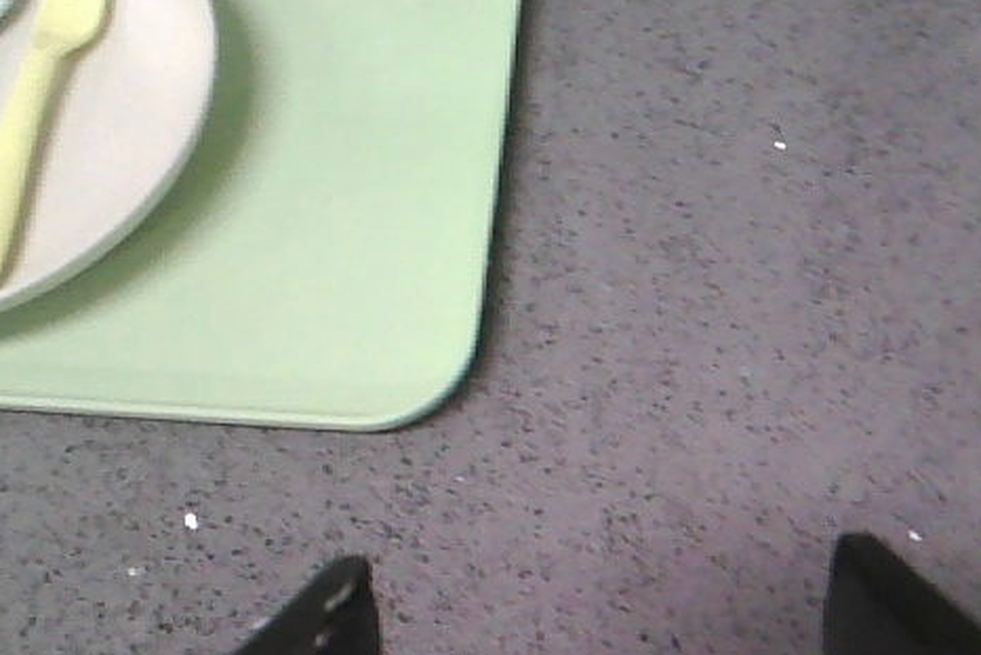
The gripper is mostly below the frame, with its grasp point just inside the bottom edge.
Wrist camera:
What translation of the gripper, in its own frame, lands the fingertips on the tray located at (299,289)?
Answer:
Left 10.5 centimetres, then down 3.6 centimetres, then forward 23.6 centimetres
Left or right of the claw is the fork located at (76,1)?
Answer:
Left
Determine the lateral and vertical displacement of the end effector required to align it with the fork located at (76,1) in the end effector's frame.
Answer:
Left 20.6 centimetres, then up 5.2 centimetres
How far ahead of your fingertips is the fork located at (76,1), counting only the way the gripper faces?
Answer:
32.4 centimetres
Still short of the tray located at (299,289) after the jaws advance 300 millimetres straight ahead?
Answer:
No
